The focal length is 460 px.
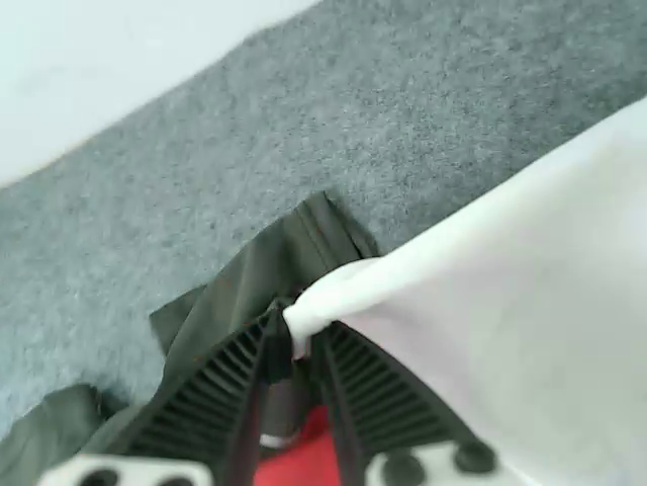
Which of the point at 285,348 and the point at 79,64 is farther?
the point at 79,64

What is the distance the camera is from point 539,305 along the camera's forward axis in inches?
6.65

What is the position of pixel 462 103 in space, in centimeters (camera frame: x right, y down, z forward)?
(7.7, -7.6, 24.9)

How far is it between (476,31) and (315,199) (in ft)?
0.430

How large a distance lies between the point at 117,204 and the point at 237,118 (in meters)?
0.112

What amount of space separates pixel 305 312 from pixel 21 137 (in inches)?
13.44

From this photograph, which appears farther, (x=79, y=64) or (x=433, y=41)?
(x=79, y=64)

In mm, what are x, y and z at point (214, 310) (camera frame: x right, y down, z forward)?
(-57, 35, 243)

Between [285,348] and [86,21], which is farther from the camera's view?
[86,21]

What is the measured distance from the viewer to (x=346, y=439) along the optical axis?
87 mm

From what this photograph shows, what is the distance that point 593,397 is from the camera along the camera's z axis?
16.3cm

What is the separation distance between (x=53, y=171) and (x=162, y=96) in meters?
0.119

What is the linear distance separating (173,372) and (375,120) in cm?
18.1

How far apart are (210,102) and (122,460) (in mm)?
292

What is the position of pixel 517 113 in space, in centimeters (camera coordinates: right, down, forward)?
(10.0, -6.7, 23.5)

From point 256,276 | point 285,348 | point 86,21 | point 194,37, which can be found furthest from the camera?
point 194,37

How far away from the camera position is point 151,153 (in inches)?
13.39

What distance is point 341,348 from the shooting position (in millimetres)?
113

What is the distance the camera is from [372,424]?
8.7cm

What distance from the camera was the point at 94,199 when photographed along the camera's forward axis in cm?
35.2

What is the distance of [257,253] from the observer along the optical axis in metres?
0.238

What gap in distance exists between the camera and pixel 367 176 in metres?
0.260

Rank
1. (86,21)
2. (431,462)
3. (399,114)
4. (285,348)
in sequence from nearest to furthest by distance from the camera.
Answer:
(431,462)
(285,348)
(399,114)
(86,21)
